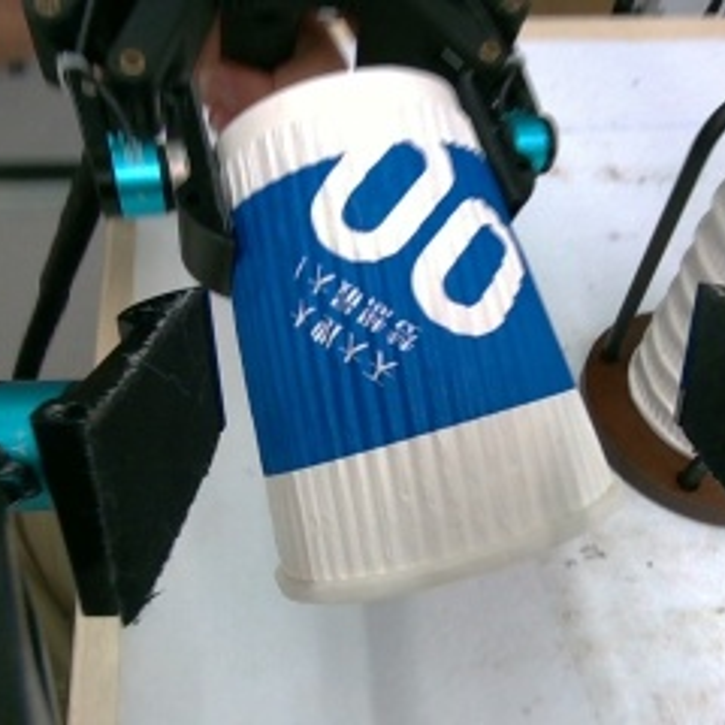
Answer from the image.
**The paper cup at (433, 457), length end to end?**
9.1 cm.

**For a 3 cm opening, is the paper cup at (433, 457) narrow enough?**
No.

**camera to the paper cup at (433, 457) distance pls**
10.7 cm.

